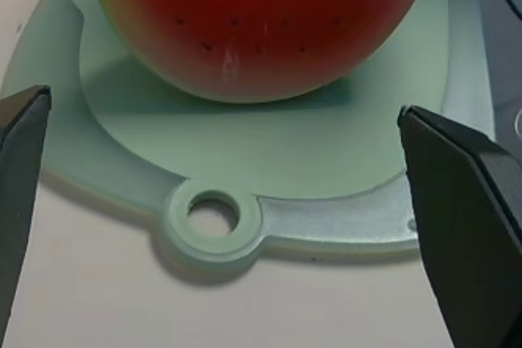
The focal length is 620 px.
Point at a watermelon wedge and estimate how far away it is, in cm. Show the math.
Position in the image: (230, 27)
Edges: (111, 24), (391, 32)
Apparent span = √((391 − 111)² + (32 − 24)²) = 280 px
Real span ≈ 10.8 cm
Depth = focal length × real span ÷ apparent span = 620 × 10.8 ÷ 280 = 23.9 cm
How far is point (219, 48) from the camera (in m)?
0.233
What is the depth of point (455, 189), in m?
0.102
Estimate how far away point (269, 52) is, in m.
0.236
